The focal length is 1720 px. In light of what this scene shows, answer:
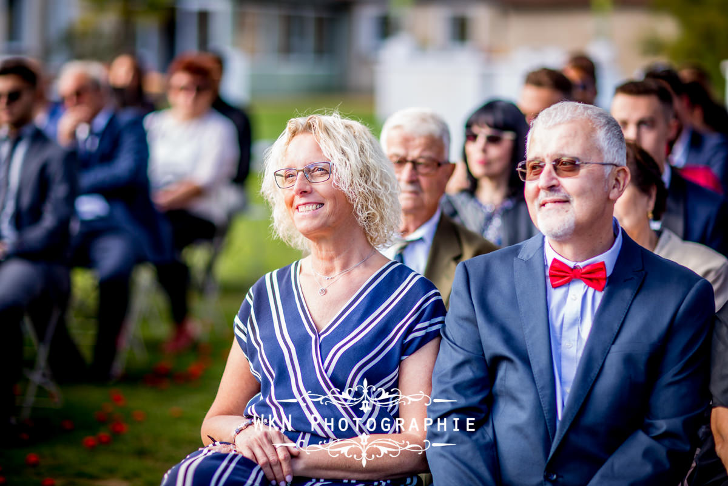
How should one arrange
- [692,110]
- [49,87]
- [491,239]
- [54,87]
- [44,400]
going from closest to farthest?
[491,239] < [44,400] < [692,110] < [49,87] < [54,87]

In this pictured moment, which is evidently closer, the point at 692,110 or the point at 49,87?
the point at 692,110

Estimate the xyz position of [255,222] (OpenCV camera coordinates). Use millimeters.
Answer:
(-1649, -319, 26156)

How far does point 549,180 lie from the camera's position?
542 centimetres

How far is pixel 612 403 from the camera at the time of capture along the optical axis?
5.05m

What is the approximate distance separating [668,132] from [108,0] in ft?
144

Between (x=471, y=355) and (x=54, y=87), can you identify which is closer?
(x=471, y=355)

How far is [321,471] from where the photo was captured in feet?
17.7

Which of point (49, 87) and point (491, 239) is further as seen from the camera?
point (49, 87)

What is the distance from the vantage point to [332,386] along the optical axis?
18.4 ft

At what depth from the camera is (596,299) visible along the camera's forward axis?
5.35 m

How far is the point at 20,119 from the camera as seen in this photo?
11398mm

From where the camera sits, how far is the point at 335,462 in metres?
5.39

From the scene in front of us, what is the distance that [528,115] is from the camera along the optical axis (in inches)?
433

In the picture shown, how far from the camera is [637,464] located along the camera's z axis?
194 inches

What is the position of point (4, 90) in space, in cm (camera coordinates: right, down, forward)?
(-233, -99, 1116)

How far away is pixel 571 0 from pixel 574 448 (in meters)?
75.1

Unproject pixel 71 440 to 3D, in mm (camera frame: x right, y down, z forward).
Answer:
(-1723, 1161, 10133)

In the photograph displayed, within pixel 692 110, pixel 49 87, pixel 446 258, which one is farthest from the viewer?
pixel 49 87

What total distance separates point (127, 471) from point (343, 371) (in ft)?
12.8

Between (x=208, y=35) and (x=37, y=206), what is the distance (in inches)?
2541

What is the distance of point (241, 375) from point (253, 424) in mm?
414

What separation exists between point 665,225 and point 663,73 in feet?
9.46
